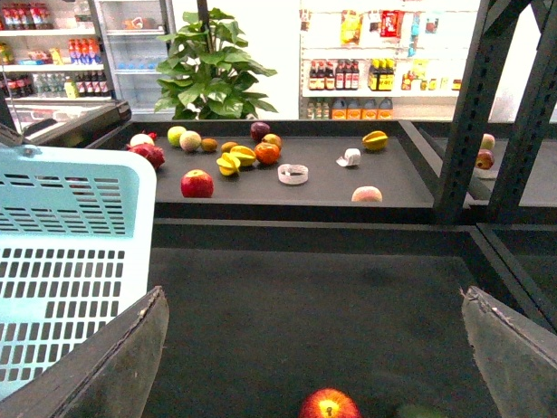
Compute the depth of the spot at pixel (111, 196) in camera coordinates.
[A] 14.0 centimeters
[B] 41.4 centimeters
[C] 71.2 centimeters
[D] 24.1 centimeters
B
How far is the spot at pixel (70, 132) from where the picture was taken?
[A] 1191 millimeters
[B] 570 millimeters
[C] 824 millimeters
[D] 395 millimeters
A
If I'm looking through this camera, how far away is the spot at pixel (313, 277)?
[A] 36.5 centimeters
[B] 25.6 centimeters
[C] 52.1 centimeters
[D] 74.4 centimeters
D
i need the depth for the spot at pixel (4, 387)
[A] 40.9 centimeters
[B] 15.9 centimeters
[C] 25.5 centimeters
A
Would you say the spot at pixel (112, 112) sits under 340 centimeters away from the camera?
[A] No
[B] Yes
B
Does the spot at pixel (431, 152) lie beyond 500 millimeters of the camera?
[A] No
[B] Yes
B
